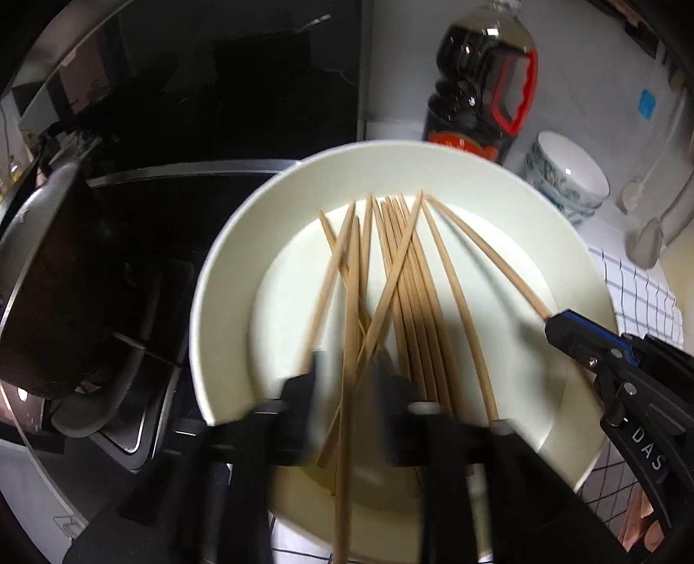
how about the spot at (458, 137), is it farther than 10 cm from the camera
yes

